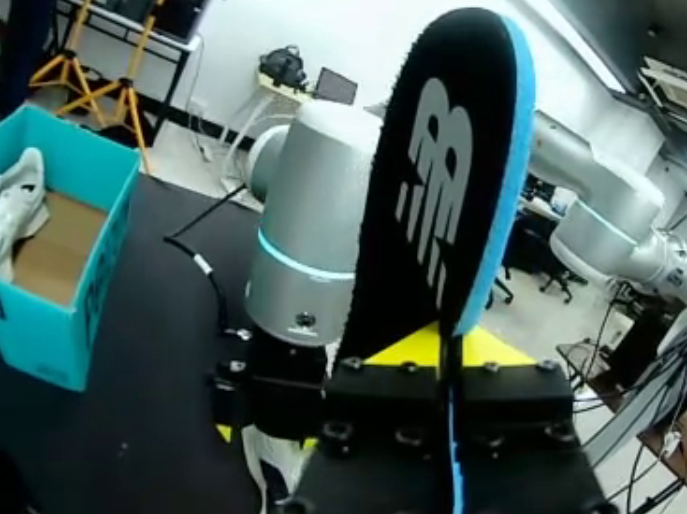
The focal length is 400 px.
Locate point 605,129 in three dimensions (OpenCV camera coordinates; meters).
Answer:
(3.659, -1.730, 4.459)

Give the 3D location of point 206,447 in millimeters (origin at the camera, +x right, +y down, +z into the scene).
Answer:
(-197, 259, 467)

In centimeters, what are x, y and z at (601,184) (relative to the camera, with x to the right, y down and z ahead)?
(36.1, -9.4, 46.3)

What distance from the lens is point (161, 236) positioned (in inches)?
30.20

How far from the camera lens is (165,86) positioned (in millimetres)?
2941

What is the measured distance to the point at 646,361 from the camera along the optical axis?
102.0 centimetres

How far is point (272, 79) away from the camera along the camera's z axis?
8.838ft

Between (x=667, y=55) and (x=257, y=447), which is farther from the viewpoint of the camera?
(x=667, y=55)

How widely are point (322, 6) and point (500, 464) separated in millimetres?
3502

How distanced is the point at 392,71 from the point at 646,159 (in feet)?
15.402

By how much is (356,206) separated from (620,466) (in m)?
2.533

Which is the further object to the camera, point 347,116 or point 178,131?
point 178,131

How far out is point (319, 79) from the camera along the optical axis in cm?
301.5

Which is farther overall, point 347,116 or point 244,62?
point 244,62

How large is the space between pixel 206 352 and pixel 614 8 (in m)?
4.972

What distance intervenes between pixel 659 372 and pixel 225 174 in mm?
2882

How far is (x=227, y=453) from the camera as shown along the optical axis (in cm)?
47.6

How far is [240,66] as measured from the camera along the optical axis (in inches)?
118.27

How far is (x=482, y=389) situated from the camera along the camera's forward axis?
0.265 feet

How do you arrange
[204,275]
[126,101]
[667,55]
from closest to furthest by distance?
[204,275] < [126,101] < [667,55]

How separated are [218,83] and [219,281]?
2852 mm

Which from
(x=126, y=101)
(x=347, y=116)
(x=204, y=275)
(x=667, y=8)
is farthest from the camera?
(x=667, y=8)

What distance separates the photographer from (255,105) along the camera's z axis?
3.242 m
